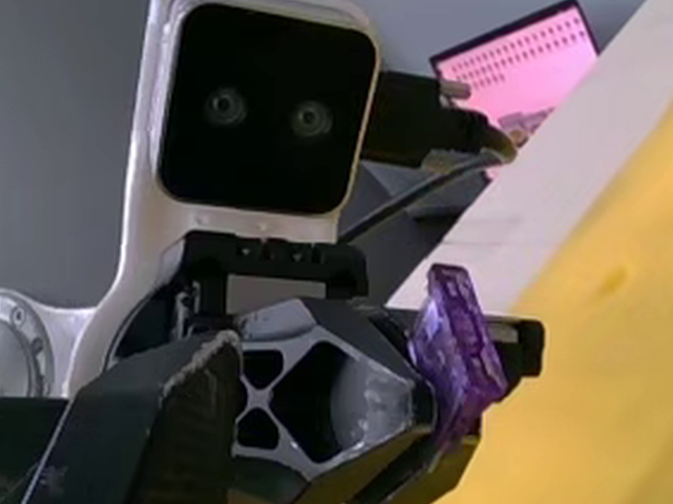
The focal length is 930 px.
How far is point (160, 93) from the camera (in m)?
0.184
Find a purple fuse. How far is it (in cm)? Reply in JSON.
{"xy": [453, 353], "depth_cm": 10.5}
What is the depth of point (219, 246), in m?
0.190
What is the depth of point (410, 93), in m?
0.211
